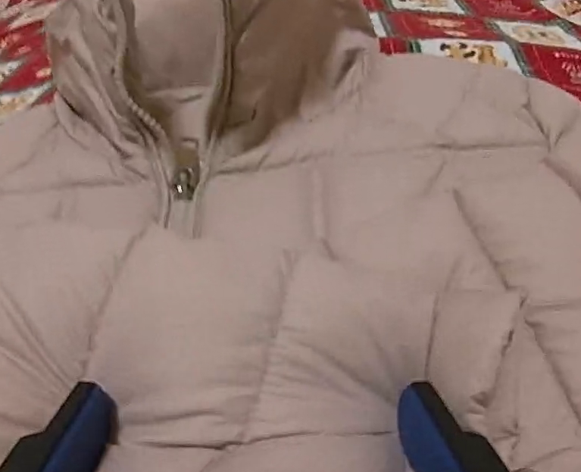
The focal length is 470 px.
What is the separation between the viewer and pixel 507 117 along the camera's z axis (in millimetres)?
205

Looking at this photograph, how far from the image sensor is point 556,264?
0.468 feet

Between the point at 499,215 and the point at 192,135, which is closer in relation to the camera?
the point at 499,215

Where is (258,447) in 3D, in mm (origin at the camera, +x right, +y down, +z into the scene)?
(-7, 54, 110)

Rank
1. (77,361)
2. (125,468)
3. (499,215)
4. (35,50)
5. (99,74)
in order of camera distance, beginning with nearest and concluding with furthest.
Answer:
(125,468), (77,361), (499,215), (99,74), (35,50)

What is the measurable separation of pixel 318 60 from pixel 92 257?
0.498 feet

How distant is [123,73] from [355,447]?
190mm

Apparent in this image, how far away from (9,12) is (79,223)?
76.3 centimetres

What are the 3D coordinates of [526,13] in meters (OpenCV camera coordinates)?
(0.225, -0.212, 0.364)

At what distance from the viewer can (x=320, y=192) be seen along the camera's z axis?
186 millimetres

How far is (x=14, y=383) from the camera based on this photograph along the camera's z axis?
0.122 m

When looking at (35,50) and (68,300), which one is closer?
(68,300)

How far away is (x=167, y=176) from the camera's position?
19.3cm

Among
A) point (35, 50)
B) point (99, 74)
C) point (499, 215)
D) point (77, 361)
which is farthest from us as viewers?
point (35, 50)

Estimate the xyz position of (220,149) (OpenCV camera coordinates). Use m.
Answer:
(-0.031, -0.039, 0.208)

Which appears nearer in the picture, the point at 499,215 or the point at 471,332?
the point at 471,332

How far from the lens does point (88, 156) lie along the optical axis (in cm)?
21.3

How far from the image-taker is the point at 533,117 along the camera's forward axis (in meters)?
0.205

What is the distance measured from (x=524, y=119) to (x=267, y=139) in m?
0.126

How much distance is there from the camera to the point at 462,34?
12.19 inches

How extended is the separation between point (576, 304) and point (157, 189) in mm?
165

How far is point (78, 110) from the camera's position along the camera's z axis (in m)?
0.227
